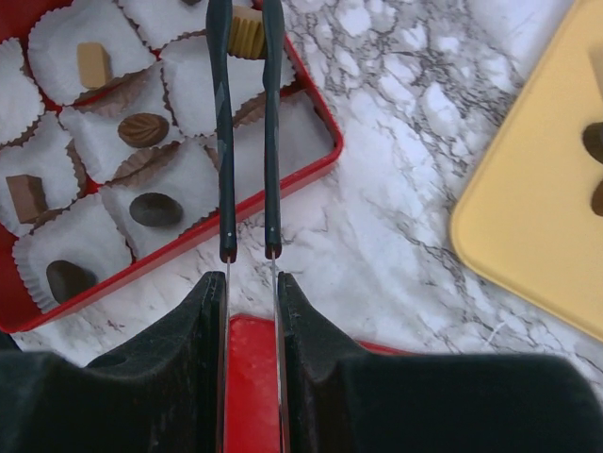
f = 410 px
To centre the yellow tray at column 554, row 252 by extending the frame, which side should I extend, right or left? right
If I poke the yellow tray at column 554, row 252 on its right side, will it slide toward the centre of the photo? yes
